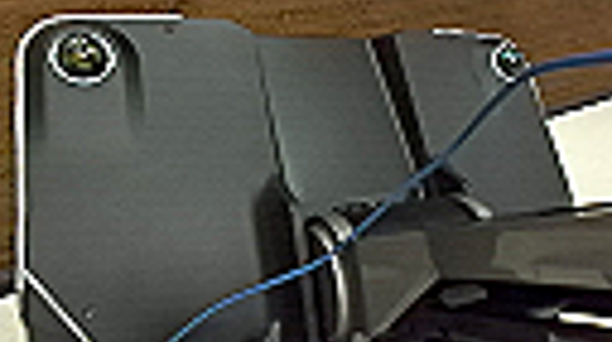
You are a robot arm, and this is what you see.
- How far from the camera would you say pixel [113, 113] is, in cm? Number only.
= 43.3
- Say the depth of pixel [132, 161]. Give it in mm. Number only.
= 427
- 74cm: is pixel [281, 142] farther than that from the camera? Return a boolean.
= False
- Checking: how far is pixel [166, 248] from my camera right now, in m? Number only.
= 0.412
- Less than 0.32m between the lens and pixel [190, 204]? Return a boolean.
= False
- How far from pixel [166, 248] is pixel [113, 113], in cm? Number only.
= 13.9
